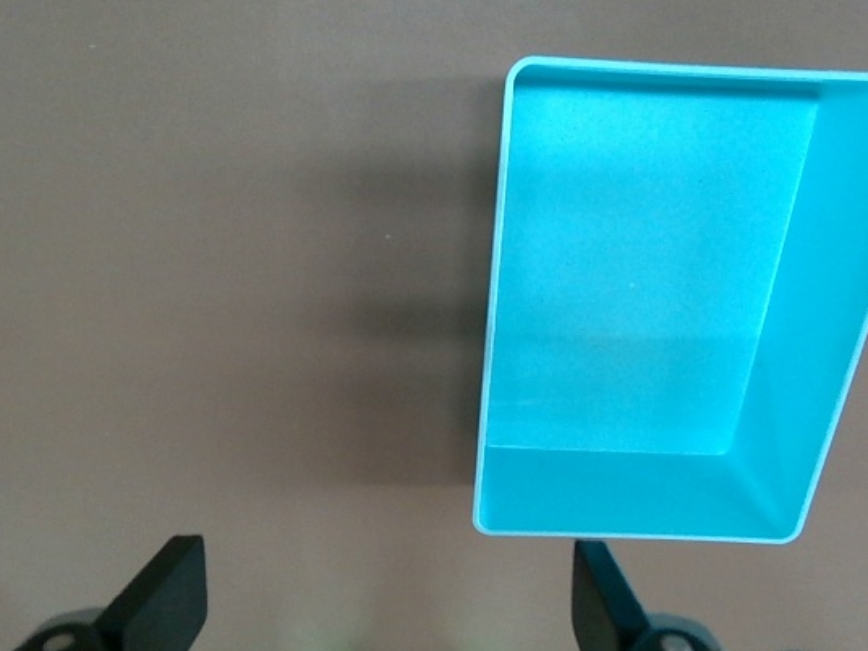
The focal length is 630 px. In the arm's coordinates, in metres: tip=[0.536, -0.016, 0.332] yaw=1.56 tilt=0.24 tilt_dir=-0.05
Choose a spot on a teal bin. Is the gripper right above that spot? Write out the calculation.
Teal bin: pixel (700, 219)
Spot straight below the gripper: (421, 252)
Offset right in the picture ≈ 0.208 m
Offset up in the picture ≈ 0.025 m
Picture right, in the arm's axes = (cos(yaw), sin(yaw)) = (cos(1.56), sin(1.56)) = (0.011, 1.000)
Picture up, in the arm's axes = (-sin(yaw), cos(yaw)) = (-1.000, 0.011)
Move = offset right * picture right + offset up * picture up = 0.208 * (0.011, 1.000) + 0.025 * (-1.000, 0.011) = (-0.023, 0.208) m
New position = tip + move = (0.536, -0.016) + (-0.023, 0.208) = (0.513, 0.192) m
Length of the move = sqrt((-0.023)^2 + 0.208^2) = 0.209 m
Lined up (within 0.02 m)? 0.209 >= 0.02, so no
